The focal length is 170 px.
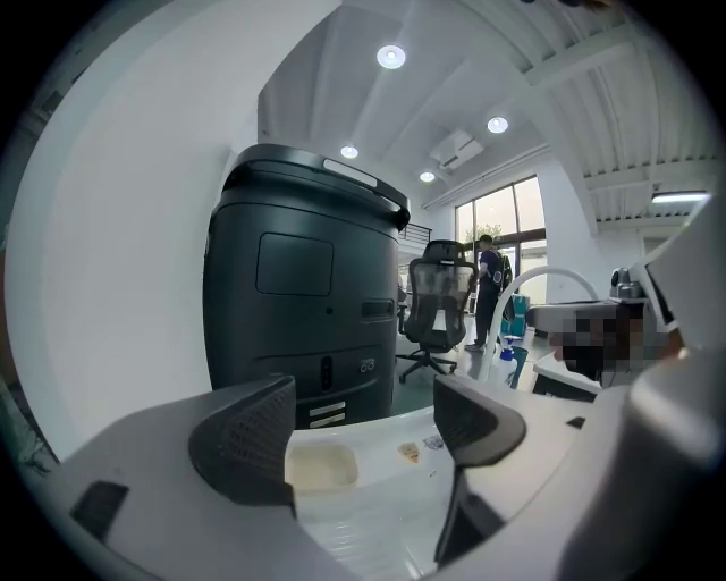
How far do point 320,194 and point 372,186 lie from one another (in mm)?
120

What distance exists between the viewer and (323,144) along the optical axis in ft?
14.44

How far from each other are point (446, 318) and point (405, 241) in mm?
5371

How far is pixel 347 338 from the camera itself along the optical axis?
41.5 cm

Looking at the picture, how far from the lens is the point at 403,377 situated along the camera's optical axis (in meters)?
1.35

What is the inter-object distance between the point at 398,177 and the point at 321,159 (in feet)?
21.39

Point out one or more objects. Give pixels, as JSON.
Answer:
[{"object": "cream block", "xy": [320, 466]}]

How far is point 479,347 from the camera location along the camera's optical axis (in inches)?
78.86

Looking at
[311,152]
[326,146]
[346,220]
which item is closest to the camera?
[311,152]

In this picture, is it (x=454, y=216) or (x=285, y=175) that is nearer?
(x=285, y=175)

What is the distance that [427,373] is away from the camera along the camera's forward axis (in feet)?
4.76

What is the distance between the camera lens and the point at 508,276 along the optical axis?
1.68 m

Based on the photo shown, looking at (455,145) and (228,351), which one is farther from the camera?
(455,145)

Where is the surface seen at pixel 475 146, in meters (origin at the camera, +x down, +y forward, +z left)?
(-3.913, 3.287, -2.998)

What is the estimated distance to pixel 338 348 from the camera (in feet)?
1.32

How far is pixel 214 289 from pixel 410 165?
260.89 inches

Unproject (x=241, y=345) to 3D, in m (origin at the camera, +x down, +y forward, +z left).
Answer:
(0.109, 0.300, 0.252)

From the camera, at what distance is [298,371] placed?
0.35m
